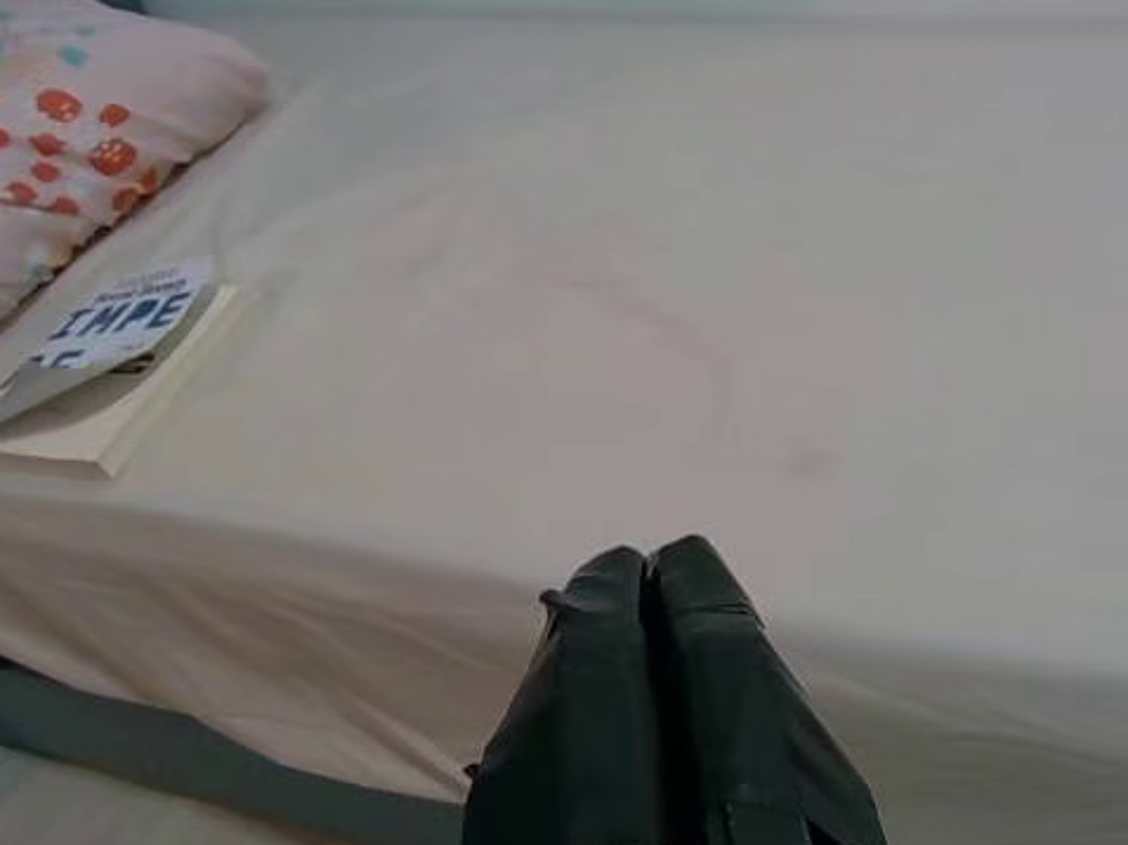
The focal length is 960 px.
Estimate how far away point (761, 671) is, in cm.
7.6
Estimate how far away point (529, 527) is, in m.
0.548
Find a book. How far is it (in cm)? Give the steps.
Pixel: (79, 409)
Edges: (27, 460), (211, 267)
Size in pixels = sqrt((211 - 27)**2 + (460 - 267)**2) = 267 px
Real size ~ 20.6 cm
Distance from the camera = focal length * real size / size in pixels = 960 * 20.6 / 267 = 74.1 cm
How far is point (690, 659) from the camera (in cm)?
7.7
